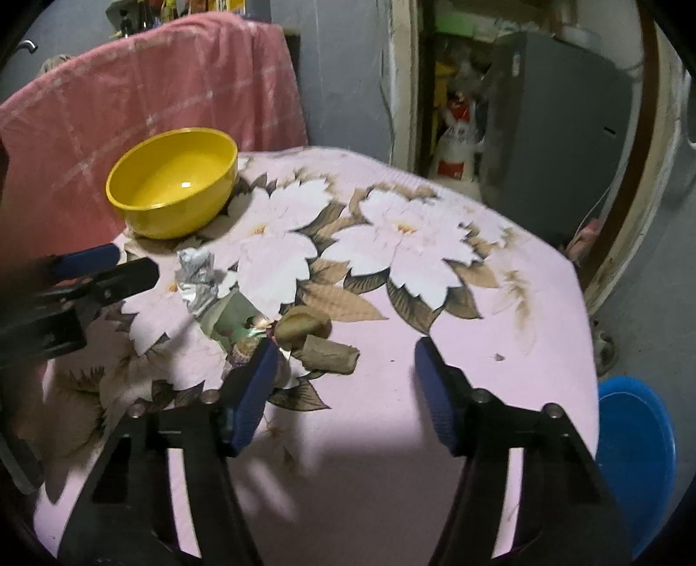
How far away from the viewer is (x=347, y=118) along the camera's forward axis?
21.41 inches

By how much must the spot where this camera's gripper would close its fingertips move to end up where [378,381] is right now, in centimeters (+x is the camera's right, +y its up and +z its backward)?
(1.9, -2.1, -1.0)

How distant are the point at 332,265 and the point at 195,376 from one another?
0.12 m

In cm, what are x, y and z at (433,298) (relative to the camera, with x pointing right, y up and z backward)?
(5.9, -1.4, -16.6)

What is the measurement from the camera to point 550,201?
77.1cm

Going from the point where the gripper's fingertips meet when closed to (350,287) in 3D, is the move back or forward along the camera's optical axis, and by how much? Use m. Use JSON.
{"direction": "forward", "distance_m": 0.050}

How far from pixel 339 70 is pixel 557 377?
638 millimetres

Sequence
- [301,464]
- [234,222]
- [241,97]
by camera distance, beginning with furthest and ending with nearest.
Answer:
[241,97] → [234,222] → [301,464]

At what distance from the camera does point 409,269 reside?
0.18m

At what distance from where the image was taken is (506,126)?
0.76 meters

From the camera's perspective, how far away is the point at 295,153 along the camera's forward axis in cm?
30.9

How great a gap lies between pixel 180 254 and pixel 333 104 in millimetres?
530

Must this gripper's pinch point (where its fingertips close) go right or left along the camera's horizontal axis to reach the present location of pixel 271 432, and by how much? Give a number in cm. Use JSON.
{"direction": "left", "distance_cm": 3.9}

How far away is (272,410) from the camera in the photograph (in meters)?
0.13

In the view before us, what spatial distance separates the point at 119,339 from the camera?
143 mm

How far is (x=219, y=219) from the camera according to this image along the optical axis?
0.24 m

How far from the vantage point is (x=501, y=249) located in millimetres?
187

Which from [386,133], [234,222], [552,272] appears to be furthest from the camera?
[386,133]

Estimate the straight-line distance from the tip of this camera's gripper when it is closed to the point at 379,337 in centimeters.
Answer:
3.5

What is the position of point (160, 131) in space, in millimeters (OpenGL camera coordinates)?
(-229, 182, -240)

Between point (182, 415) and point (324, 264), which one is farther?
point (324, 264)

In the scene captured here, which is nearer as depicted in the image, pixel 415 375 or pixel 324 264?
pixel 415 375

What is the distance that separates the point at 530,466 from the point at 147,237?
1.044 ft

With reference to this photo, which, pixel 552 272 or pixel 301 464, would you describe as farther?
pixel 552 272

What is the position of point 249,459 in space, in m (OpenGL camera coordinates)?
(-0.048, -0.093, -0.107)

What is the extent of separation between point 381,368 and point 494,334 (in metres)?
0.07

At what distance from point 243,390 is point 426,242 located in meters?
0.16
